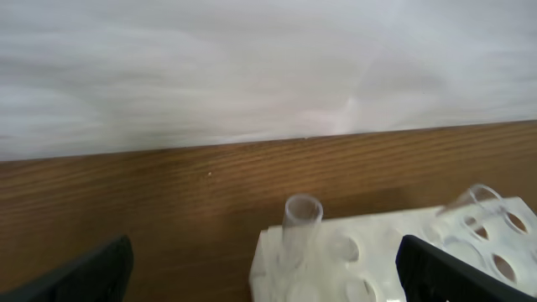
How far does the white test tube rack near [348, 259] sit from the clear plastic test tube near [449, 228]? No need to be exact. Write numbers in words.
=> seven centimetres
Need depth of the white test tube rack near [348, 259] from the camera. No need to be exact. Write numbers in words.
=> fifteen centimetres
